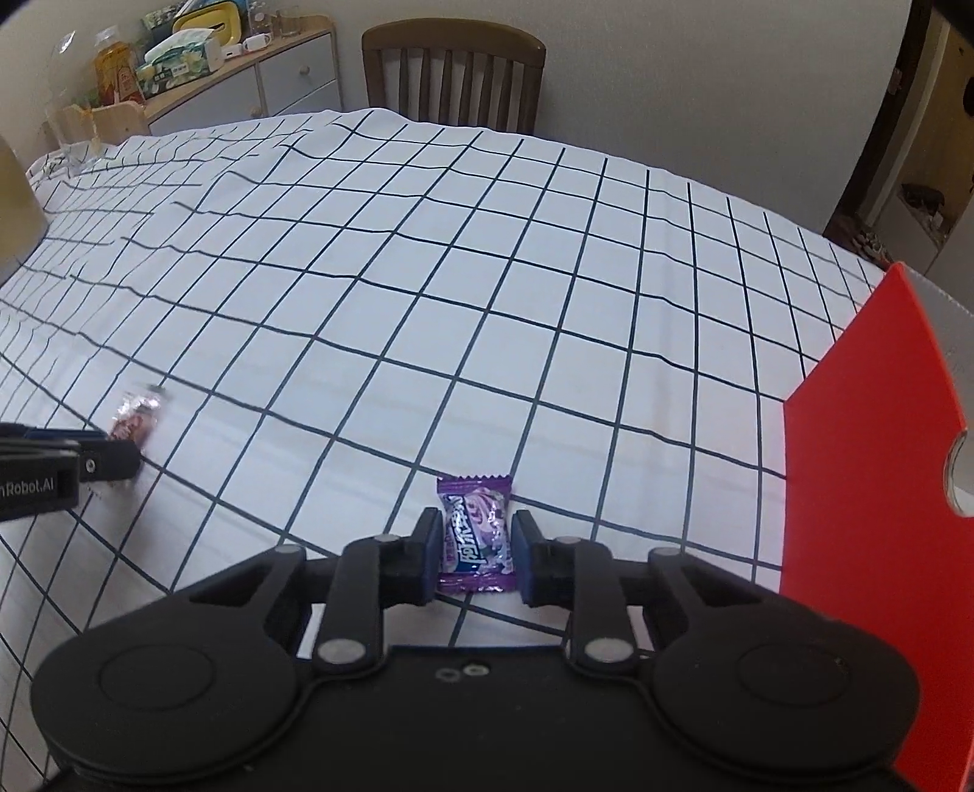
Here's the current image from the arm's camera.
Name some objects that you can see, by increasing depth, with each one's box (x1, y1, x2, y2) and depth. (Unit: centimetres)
- white cabinet: [150, 68, 264, 135]; 57.9 cm
- brown wooden chair: [362, 18, 546, 135]; 67.4 cm
- white cabinet: [258, 35, 335, 116]; 69.1 cm
- white cabinet: [277, 80, 342, 115]; 83.9 cm

